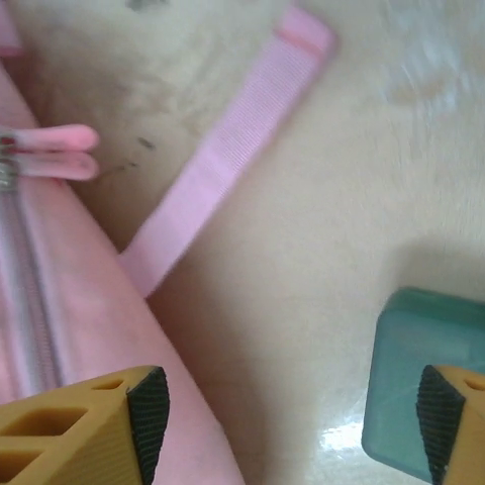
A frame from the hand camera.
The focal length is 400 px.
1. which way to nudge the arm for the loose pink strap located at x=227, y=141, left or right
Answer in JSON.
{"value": "left"}
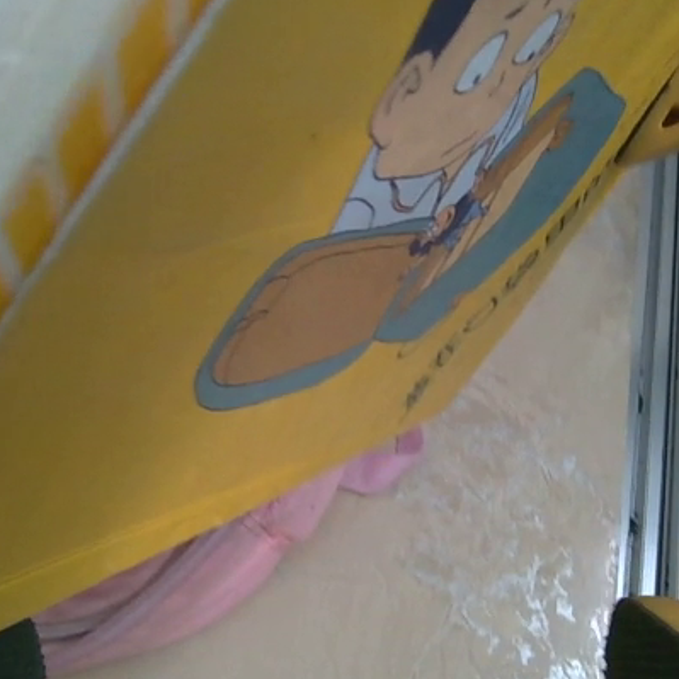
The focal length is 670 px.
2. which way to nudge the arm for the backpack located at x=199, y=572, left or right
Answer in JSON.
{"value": "left"}
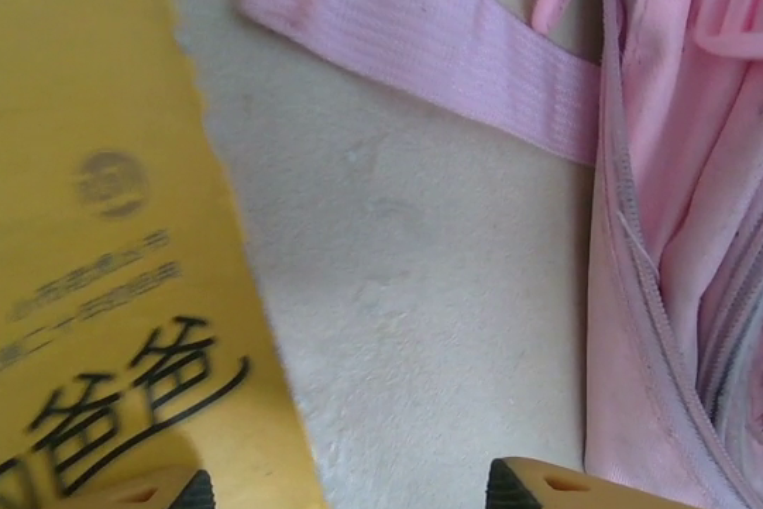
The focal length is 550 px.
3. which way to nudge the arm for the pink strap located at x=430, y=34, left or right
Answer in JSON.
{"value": "right"}
